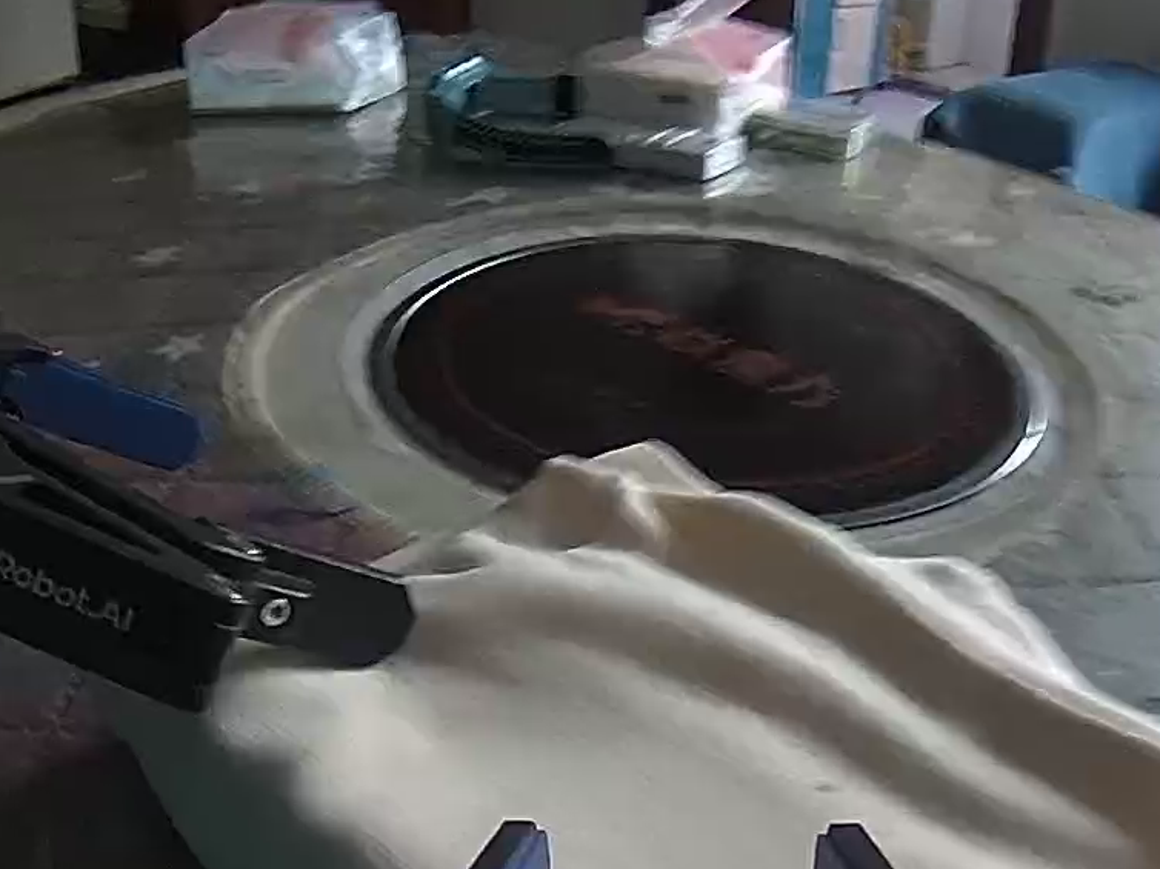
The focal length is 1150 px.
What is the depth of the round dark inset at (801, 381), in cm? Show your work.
Actual span ≈ 24.1 cm
Edges: (379, 336), (1033, 406)
Span in the image = √((1033 − 379)² + (406 − 336)²) = 658 px
Distance from the camera = focal length × actual span / span in the image = 1150 × 24.1 / 658 = 42.1 cm
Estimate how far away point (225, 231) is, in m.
0.491
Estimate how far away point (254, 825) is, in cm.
19.4
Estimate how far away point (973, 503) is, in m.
0.336
